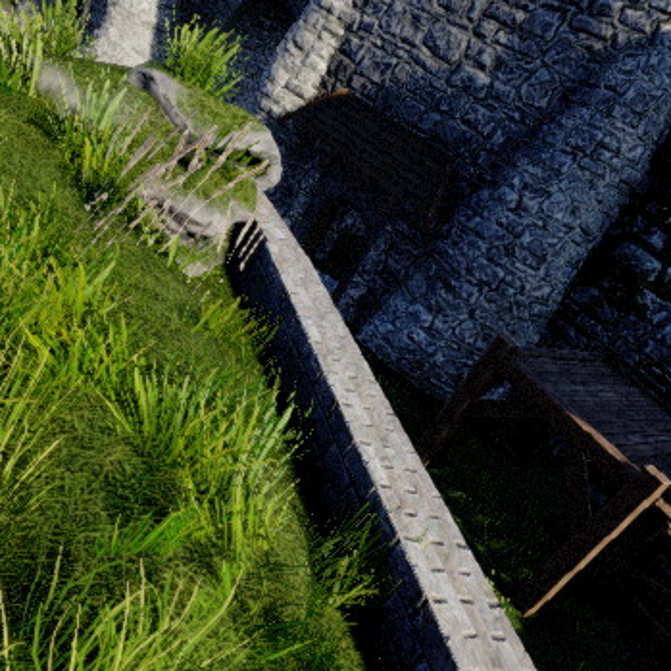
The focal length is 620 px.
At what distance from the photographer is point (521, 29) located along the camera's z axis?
47.4 feet

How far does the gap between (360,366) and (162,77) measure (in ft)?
12.4

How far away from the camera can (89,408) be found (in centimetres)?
316

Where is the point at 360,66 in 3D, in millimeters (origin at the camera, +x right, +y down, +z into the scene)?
(596, -7575, 17209)

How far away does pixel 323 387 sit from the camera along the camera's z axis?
4655mm

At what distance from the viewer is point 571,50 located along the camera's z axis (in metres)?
13.8

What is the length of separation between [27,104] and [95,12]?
24.7 m

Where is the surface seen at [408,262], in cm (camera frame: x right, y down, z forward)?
(180, -197, 1661)

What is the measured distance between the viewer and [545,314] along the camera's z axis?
15135 millimetres

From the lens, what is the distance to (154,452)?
3.10m

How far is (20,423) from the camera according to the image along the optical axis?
9.57ft

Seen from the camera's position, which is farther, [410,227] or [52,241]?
[410,227]

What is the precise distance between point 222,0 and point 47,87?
2266 cm

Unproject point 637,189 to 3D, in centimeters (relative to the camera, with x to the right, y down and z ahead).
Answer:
(675, -340, 1510)

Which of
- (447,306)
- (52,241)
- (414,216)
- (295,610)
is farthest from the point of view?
(414,216)

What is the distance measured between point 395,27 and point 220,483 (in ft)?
53.2

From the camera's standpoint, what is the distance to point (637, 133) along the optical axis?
1326cm

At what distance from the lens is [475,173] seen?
15311 mm

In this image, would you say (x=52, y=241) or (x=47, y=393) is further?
(x=52, y=241)

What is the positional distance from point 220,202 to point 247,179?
0.82 metres

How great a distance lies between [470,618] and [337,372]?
1.97 meters

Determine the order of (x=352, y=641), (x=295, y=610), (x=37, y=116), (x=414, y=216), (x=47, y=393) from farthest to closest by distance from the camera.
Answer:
(x=414, y=216)
(x=37, y=116)
(x=352, y=641)
(x=295, y=610)
(x=47, y=393)

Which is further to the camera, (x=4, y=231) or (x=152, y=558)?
(x=4, y=231)
